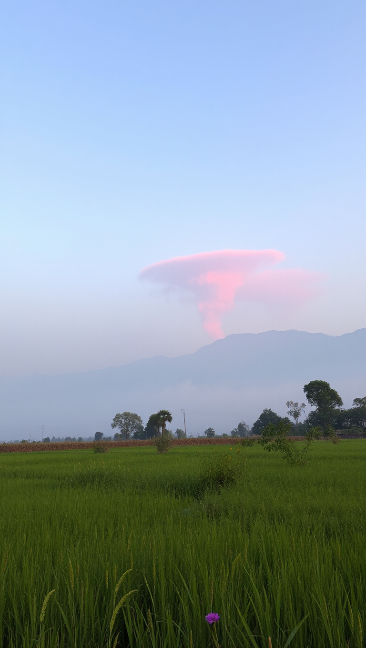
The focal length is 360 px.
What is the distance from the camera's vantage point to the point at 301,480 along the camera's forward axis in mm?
9664

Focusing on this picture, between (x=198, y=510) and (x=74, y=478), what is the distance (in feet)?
23.8

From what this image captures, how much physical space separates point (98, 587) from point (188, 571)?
677 mm

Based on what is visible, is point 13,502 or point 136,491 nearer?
point 13,502

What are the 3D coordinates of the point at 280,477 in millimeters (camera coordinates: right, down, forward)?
(2801, 4382, 10391)

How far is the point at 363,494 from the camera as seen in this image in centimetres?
702

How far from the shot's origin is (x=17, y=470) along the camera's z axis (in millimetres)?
16734

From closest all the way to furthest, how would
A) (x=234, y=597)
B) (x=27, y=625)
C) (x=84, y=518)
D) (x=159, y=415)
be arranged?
(x=27, y=625) < (x=234, y=597) < (x=84, y=518) < (x=159, y=415)

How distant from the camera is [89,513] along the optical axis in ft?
19.4

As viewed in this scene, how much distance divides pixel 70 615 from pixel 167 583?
70 cm

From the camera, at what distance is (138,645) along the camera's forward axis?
1940 mm

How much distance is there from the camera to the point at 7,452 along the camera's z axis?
43844mm

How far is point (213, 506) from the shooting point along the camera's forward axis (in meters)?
6.23

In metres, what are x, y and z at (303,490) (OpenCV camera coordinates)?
(2.60, 3.59, 7.82)

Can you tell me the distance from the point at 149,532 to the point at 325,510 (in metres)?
3.09

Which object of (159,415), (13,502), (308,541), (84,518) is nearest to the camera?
(308,541)

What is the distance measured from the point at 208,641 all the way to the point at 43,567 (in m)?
1.91

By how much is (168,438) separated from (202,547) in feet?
95.5

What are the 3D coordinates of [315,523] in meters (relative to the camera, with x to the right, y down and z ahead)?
(1.72, 2.60, 4.72)

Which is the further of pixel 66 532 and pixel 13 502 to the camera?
pixel 13 502

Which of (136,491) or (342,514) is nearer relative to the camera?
(342,514)

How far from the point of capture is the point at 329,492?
730 cm

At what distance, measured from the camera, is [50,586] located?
106 inches
